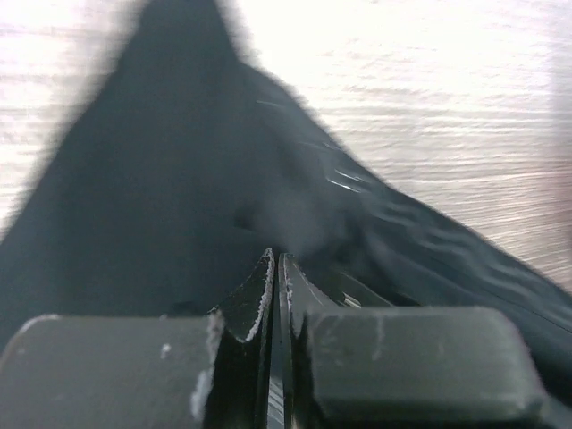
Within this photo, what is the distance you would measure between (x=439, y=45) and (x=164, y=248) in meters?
0.201

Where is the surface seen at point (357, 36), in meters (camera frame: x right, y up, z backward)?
(0.040, 0.100, -0.194)

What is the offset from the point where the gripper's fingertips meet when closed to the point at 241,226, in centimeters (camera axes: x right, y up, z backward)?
(-1.9, 1.3, -2.8)

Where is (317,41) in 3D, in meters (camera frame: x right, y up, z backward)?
(0.016, 0.093, -0.185)

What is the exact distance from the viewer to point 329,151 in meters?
0.192

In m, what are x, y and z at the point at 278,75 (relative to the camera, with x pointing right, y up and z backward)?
(-0.004, 0.072, -0.178)

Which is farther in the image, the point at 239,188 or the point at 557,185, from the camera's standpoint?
the point at 557,185

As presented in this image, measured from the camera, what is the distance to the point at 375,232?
21.0cm

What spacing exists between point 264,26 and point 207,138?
6.3 cm

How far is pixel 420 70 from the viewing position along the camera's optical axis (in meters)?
0.211

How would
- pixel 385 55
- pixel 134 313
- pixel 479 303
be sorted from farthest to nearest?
pixel 479 303 → pixel 385 55 → pixel 134 313

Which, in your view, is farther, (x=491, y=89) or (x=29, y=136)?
(x=491, y=89)

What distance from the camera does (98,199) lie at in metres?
0.154

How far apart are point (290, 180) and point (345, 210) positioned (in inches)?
1.51

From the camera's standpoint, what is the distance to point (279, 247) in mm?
181

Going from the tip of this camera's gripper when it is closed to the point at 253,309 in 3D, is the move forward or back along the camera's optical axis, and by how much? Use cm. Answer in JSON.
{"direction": "back", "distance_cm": 6.4}

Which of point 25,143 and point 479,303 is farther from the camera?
point 479,303

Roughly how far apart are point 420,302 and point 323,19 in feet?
0.568

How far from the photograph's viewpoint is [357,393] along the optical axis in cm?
3.0

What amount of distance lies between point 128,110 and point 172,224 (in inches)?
2.17

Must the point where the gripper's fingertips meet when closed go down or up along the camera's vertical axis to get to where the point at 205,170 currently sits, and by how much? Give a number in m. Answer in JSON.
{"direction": "up", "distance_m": 0.041}

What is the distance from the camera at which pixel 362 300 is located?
20.4 cm

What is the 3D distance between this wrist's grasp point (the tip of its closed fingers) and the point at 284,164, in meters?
0.057

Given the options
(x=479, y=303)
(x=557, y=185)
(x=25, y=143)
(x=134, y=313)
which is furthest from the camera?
(x=557, y=185)

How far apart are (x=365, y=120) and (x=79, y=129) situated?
0.467 feet

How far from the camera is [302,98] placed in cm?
18.4

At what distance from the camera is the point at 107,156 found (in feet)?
0.504
